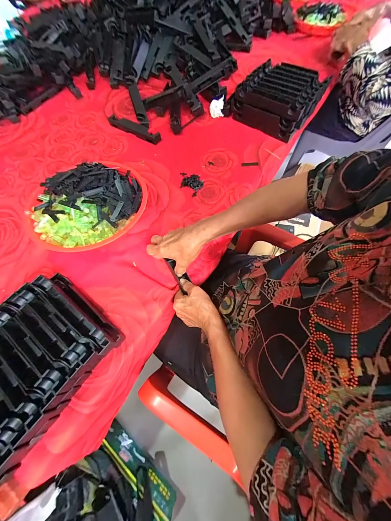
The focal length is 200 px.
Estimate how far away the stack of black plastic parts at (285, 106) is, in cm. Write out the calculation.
Endpoints: (243, 80), (312, 113)
Real size ≈ 22.6 cm
Apparent size = √((312 − 243)² + (113 − 80)²) = 76 px
Distance from the camera = focal length × real size ÷ apparent size = 200 × 22.6 ÷ 76 = 59.5 cm
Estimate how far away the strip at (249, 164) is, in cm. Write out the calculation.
Endpoints: (241, 164), (258, 163)
Real size ≈ 4.9 cm
Apparent size = √((258 − 241)² + (164 − 163)²) = 17 px
Distance from the camera = focal length × real size ÷ apparent size = 200 × 4.9 ÷ 17 = 57.6 cm
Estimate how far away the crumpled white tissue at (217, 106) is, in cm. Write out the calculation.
Endpoints: (223, 94), (223, 116)
Real size ≈ 7.0 cm
Apparent size = 116 − 94 = 22 px
Distance from the camera = focal length × real size ÷ apparent size = 200 × 7.0 ÷ 22 = 63.6 cm
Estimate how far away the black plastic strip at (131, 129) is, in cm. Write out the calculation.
Endpoints: (109, 117), (160, 140)
Real size ≈ 17.9 cm
Apparent size = √((160 − 109)² + (140 − 117)²) = 56 px
Distance from the camera = focal length × real size ÷ apparent size = 200 × 17.9 ÷ 56 = 63.9 cm
